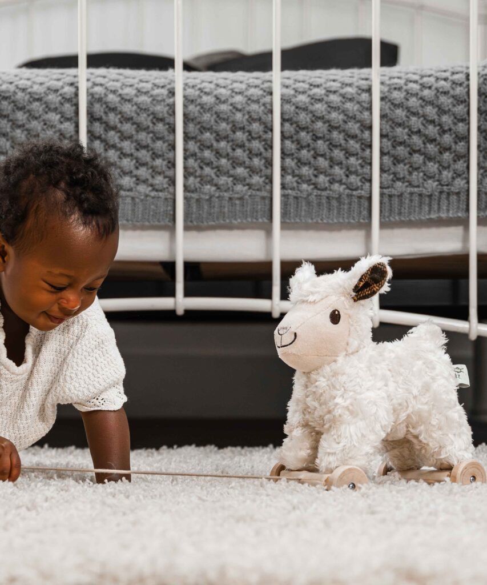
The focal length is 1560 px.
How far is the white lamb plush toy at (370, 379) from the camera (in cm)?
143.2
